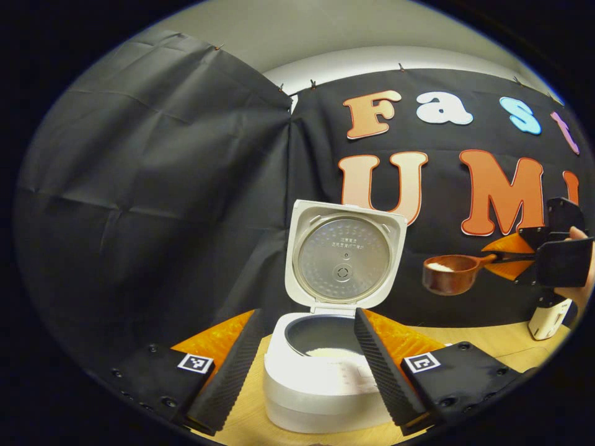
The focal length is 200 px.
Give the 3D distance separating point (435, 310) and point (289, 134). ~120.1 cm.
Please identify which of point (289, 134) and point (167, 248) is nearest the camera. Point (167, 248).
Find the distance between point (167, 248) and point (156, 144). ~38.4 cm.
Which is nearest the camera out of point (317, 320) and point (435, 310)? Point (317, 320).
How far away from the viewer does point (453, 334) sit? ~41.6 cm.
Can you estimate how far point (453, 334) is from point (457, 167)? ~65.2 cm.
